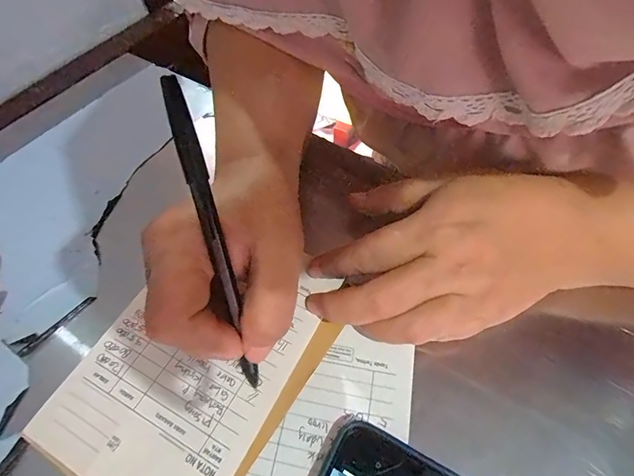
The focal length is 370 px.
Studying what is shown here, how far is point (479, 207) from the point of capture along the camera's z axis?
0.645ft

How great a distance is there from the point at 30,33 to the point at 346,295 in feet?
1.54

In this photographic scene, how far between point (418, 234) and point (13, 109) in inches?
14.66

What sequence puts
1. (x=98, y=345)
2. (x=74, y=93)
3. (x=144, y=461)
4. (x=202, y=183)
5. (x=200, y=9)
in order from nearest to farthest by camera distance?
1. (x=202, y=183)
2. (x=144, y=461)
3. (x=98, y=345)
4. (x=200, y=9)
5. (x=74, y=93)

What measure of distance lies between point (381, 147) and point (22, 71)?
43.6cm

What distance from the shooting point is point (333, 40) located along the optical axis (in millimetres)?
239

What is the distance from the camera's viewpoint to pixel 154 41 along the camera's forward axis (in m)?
0.40

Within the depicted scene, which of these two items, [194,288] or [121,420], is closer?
[194,288]

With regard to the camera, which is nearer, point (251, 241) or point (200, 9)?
point (251, 241)

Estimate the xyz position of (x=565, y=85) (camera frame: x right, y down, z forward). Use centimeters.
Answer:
(10.4, -6.4, 15.7)

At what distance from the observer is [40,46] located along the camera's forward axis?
437mm

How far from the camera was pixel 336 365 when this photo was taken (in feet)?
0.69

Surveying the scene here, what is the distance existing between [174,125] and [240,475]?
163mm

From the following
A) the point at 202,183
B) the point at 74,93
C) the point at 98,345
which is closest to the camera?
the point at 202,183

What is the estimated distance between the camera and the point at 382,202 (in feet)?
0.79

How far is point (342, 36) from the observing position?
232 mm

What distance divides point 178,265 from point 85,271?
124 mm

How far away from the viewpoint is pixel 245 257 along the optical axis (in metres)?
0.18

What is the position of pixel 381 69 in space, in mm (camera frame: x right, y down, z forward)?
(36, -94, 209)

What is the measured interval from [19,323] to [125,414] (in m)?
0.09

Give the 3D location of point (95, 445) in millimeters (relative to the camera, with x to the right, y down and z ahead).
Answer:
(-110, 104, 187)

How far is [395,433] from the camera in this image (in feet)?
0.62

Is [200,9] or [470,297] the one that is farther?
[200,9]
